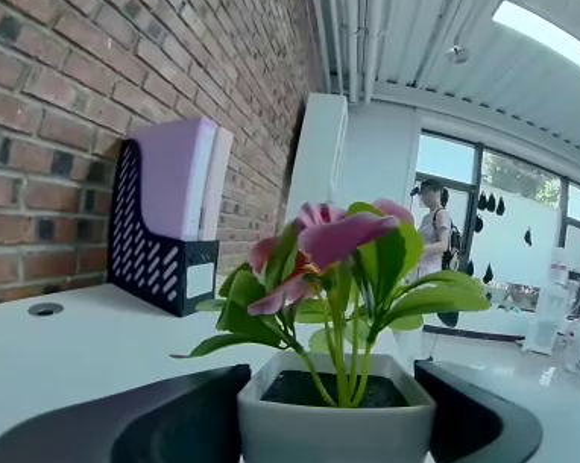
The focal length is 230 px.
**Question:** What is the distance between the point at (413, 154) and the dark perforated file holder @ (163, 240), measured point to point? (in metres)
**Answer:** 2.74

**Question:** What is the distance between the point at (483, 192) and the point at (491, 141), measured point to point? (in metres)
**Answer:** 0.70

**Question:** What is the distance between the point at (360, 255) and the point at (154, 368), measured point to point? (in metres)
**Answer:** 0.29

